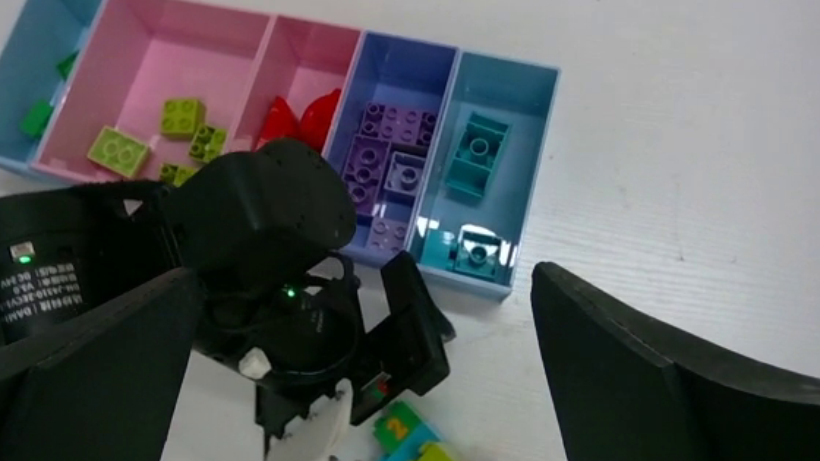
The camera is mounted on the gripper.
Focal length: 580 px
Question: Which way is the green brick at (114, 151) from the gripper, left or right?
(A) left
(B) right
Answer: (A)

Question: how far sideways is the blue container at (466, 231) from the tool tip
(A) 2.7in to the left
(B) 2.7in to the right
Answer: (B)

Question: With 11in more along my pointing direction, would I still be short of the blue container at (466, 231)?
(A) No
(B) Yes
Answer: (A)

